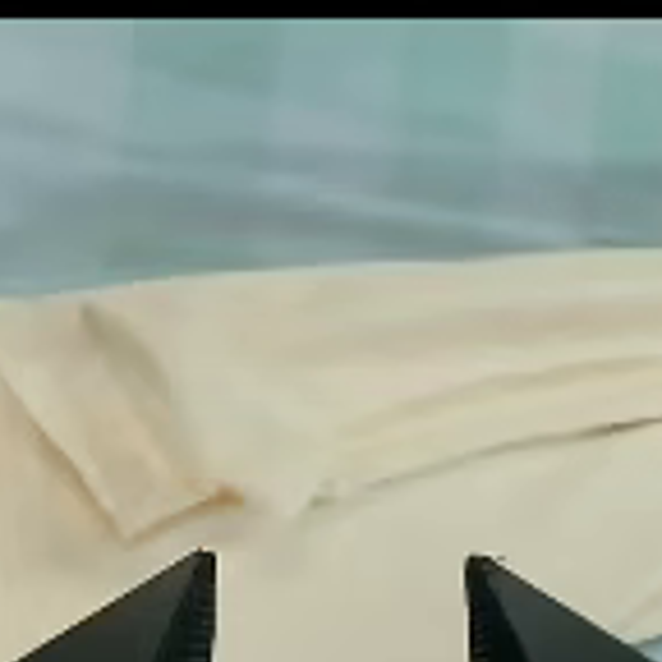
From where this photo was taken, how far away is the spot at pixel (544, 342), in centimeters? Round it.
33 centimeters.
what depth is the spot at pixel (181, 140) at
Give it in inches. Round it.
10 inches.
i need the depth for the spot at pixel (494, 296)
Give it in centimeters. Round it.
32 centimeters.
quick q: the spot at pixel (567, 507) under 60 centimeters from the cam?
Yes.
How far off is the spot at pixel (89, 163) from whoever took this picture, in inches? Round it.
10 inches.
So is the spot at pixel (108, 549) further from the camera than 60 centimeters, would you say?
No.
